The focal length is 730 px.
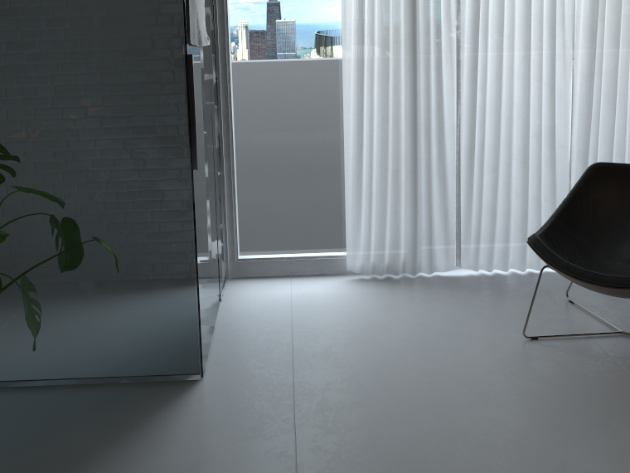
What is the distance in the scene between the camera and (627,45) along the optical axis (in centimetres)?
379

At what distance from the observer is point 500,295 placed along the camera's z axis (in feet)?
12.4

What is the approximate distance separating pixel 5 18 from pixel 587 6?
2.85 metres

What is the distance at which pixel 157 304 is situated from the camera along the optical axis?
288 centimetres

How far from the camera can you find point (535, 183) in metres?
3.99

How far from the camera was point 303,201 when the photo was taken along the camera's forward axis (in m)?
4.08

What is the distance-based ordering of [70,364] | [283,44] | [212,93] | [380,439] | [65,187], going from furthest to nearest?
[283,44] → [212,93] → [70,364] → [65,187] → [380,439]

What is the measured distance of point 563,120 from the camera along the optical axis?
3894 millimetres

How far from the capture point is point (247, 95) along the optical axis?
391cm

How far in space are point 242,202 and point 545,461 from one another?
7.23 feet

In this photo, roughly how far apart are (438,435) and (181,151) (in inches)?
52.9

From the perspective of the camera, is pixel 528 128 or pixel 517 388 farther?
pixel 528 128

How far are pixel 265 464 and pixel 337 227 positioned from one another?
1907 mm

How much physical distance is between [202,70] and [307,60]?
0.88 metres

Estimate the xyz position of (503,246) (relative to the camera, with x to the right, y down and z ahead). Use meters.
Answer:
(1.03, 0.05, 4.06)

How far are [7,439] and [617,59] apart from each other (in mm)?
3308

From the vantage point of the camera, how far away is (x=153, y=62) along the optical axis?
2.63 m

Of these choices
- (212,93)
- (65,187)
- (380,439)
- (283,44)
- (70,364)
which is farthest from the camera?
(283,44)

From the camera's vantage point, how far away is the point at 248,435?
257cm

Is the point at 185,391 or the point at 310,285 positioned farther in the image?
the point at 310,285

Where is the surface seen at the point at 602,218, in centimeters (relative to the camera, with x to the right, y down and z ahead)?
(133, -9, 344)

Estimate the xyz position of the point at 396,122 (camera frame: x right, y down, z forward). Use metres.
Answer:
(0.43, -0.60, 3.85)

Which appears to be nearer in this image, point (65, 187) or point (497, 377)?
point (65, 187)
